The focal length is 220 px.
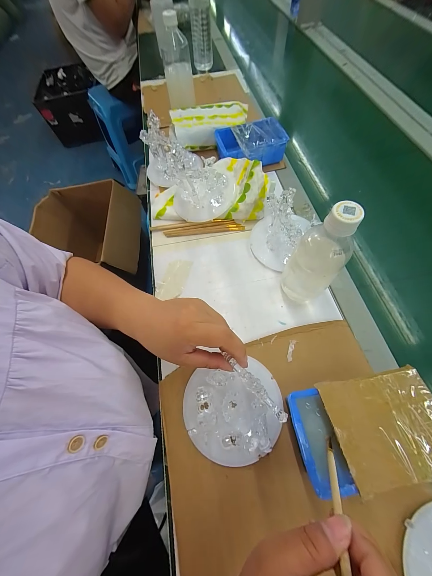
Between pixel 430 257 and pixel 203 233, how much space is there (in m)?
0.678

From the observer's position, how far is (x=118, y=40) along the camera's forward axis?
3.541 ft

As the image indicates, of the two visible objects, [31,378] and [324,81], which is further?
[324,81]

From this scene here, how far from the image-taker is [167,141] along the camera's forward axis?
0.429m

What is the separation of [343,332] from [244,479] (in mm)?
238

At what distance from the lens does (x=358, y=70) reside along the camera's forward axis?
0.651 m

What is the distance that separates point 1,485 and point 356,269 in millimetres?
482

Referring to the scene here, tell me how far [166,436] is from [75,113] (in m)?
2.594

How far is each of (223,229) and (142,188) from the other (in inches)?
38.54

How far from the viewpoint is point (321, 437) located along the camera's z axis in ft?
0.835

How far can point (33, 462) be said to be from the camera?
0.551 feet

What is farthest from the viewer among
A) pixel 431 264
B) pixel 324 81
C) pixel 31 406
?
pixel 324 81

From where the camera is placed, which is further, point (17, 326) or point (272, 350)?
point (272, 350)

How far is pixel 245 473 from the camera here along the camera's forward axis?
262 millimetres

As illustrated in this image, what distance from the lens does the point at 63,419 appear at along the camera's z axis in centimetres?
19.6

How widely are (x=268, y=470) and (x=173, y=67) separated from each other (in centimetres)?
91.0

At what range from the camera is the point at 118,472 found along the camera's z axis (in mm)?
230

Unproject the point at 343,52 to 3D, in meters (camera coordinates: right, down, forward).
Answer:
(0.426, -0.789, 0.727)

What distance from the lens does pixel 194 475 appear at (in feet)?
0.879

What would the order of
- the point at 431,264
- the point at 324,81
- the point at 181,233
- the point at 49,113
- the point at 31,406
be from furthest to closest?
1. the point at 49,113
2. the point at 324,81
3. the point at 431,264
4. the point at 181,233
5. the point at 31,406

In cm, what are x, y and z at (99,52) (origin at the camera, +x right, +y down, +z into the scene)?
(-58.6, -118.5, 109.3)

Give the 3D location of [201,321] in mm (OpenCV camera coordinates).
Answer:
(-14, 32, 207)

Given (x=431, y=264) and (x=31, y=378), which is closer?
(x=31, y=378)
